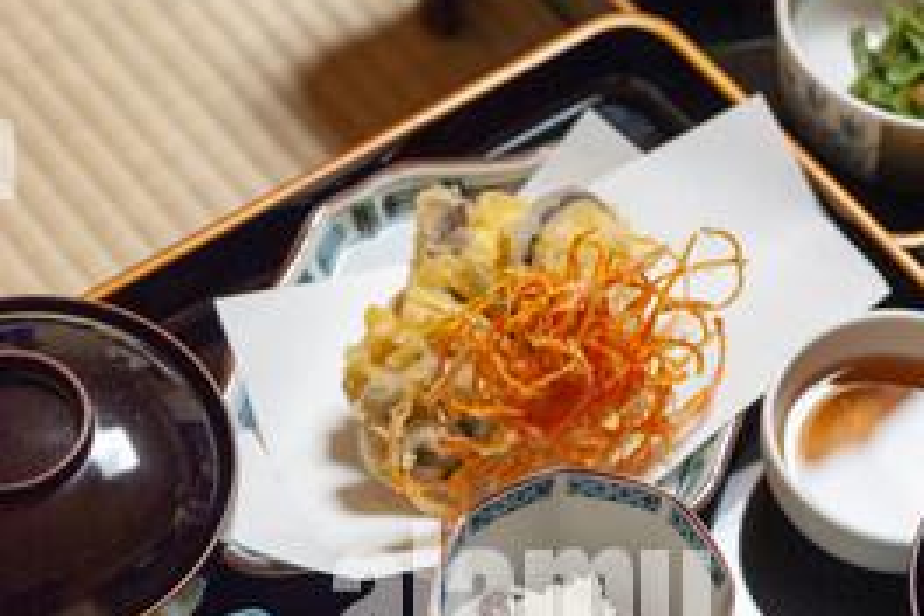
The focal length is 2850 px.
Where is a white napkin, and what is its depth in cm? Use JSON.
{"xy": [659, 201], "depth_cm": 102.8}
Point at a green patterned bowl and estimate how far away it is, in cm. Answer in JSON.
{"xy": [631, 579], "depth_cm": 93.0}
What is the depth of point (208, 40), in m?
1.352
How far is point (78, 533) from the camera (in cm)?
90.4
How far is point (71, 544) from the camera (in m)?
0.904
